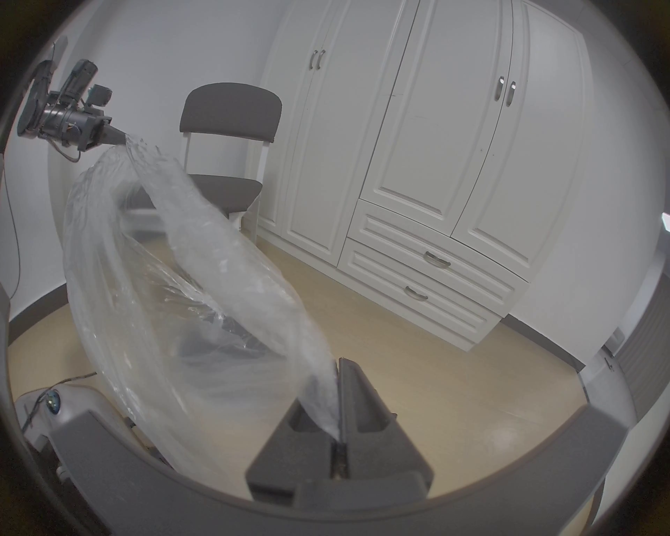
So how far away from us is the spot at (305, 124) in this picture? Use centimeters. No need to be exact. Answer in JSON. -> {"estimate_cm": 71}
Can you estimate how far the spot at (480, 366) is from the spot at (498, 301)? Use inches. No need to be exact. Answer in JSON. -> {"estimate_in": 14}
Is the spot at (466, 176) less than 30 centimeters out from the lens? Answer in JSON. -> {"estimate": false}
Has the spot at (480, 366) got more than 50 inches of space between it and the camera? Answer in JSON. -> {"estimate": false}
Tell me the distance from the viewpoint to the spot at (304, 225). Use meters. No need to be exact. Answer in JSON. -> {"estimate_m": 0.93}
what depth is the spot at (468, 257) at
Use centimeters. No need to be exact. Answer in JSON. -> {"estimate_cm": 60}
